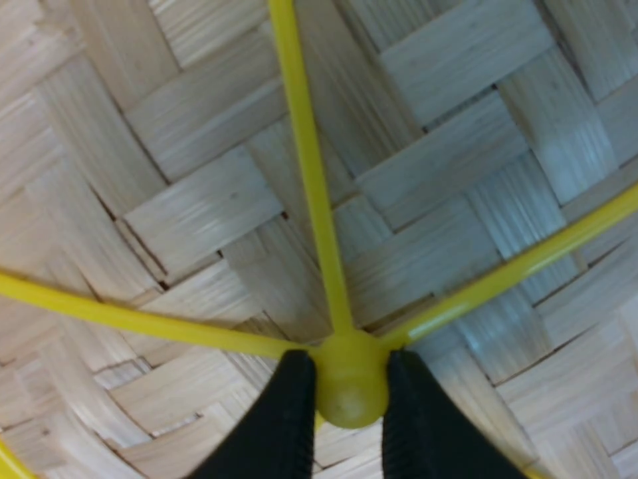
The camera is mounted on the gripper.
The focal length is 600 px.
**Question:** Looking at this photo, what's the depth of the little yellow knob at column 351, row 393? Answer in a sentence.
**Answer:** The distance from the camera to the little yellow knob at column 351, row 393 is 4.3 inches.

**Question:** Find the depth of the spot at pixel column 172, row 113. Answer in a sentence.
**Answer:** From where the picture was taken, the spot at pixel column 172, row 113 is about 4.3 inches away.

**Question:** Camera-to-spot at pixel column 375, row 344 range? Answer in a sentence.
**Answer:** Relative to the camera, the spot at pixel column 375, row 344 sits at a depth of 4.6 inches.

